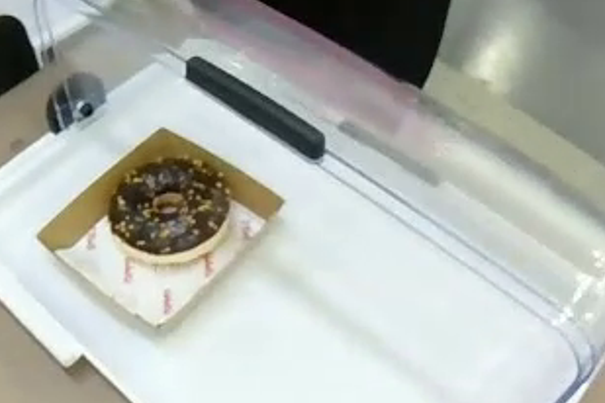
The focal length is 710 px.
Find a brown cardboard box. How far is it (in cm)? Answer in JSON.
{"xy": [157, 294], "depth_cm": 51.3}
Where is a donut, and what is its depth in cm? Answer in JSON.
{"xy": [171, 204], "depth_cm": 53.5}
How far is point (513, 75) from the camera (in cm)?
197.9
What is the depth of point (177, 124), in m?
0.61
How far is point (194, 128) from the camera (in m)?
0.61
